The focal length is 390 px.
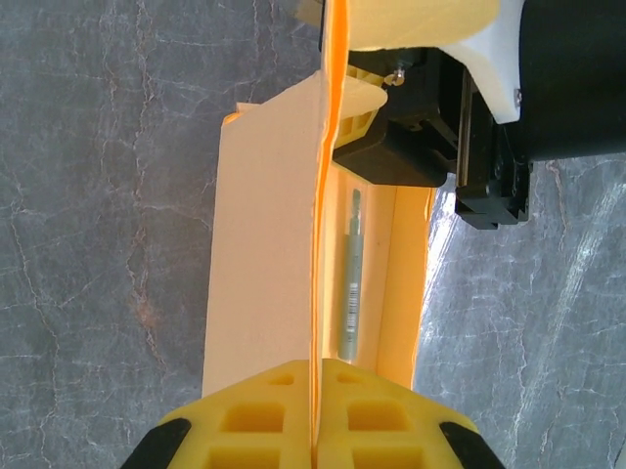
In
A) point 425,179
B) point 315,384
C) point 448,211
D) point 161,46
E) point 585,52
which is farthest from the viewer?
point 448,211

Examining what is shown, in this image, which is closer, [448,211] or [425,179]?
[425,179]

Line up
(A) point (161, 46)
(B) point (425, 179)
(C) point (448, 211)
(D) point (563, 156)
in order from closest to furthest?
(D) point (563, 156)
(B) point (425, 179)
(A) point (161, 46)
(C) point (448, 211)

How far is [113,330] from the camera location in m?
0.218

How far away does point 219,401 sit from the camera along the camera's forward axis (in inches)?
2.75

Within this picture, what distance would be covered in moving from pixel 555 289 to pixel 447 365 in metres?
0.095

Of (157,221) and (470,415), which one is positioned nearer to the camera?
(157,221)

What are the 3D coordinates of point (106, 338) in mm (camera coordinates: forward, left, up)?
(218, 115, -59)

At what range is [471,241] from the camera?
0.255 metres

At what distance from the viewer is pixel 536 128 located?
0.124 meters

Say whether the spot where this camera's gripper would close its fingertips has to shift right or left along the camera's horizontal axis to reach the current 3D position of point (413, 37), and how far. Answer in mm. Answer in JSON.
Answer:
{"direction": "right", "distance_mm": 24}

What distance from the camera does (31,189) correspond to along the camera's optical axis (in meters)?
0.205

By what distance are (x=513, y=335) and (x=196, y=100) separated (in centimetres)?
25.7

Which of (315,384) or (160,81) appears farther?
(160,81)

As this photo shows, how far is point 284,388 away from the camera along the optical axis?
0.074 m

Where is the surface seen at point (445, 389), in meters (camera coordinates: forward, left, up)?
(0.259, -0.093, -0.104)

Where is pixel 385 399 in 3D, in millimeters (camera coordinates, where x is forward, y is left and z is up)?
(71, -14, -30)

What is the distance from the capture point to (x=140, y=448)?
0.184 ft

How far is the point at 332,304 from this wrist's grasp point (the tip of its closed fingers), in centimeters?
11.1

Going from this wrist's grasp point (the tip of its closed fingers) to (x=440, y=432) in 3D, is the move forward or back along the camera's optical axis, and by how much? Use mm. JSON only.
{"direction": "back", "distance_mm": 34}

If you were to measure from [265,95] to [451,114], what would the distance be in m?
0.125

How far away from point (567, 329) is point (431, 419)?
270mm

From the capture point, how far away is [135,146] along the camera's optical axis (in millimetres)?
213

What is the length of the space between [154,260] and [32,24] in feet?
0.453

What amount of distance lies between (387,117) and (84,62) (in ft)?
0.561

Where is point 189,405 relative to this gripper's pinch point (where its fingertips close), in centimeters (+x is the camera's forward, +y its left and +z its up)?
(-2.6, 2.2, 0.4)

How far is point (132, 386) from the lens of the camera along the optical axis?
222 mm
